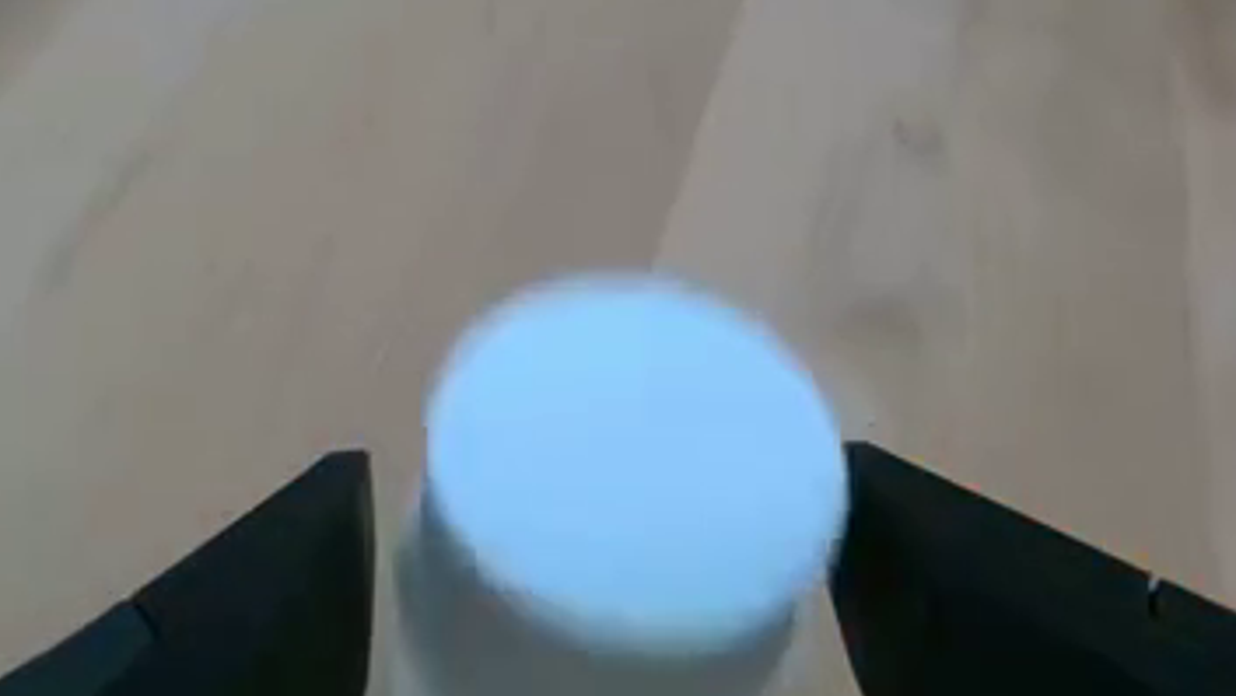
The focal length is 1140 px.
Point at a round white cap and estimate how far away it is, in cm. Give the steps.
Pixel: (635, 442)
Edges: (428, 461), (842, 461)
Size in pixels = 842 - 428 = 414 px
Real size ~ 3.3 cm
Distance = focal length * real size / size in pixels = 1140 * 3.3 / 414 = 9.1 cm
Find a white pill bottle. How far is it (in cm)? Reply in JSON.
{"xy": [610, 554], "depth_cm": 8.4}
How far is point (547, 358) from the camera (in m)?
0.095
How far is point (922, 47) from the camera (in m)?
0.246
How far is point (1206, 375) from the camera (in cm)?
19.1
